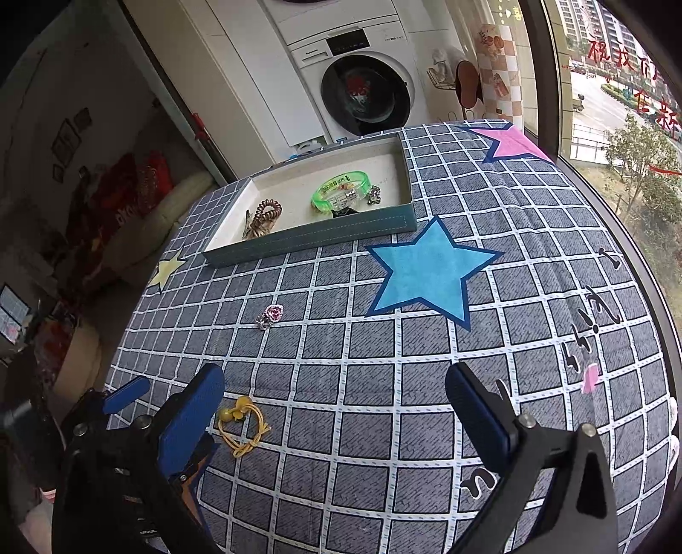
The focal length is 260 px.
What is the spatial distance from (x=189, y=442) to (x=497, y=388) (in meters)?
0.182

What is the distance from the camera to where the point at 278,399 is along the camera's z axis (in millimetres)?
205

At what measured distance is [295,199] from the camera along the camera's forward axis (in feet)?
1.282

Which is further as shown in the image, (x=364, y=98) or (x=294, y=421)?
(x=364, y=98)

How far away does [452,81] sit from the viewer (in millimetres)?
839

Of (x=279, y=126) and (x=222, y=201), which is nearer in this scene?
(x=222, y=201)

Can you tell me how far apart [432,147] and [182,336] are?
1.541ft

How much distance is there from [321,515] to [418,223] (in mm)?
286

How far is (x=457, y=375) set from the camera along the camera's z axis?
92 mm

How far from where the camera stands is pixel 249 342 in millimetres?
256

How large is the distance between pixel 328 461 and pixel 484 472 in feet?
0.359

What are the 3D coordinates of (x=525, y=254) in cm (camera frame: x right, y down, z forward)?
(17.7, -3.4, 19.4)

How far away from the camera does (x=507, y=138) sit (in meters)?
0.314

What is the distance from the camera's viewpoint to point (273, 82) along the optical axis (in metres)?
1.078

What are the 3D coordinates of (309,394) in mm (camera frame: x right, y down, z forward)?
(-20, 84, 199)

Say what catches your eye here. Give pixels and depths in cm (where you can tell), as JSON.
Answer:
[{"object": "light blue star", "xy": [431, 270], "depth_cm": 22.6}, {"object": "yellow hair tie", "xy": [240, 428]}]

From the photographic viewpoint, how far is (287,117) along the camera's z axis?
126.6 cm

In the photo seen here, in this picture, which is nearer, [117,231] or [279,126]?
[279,126]
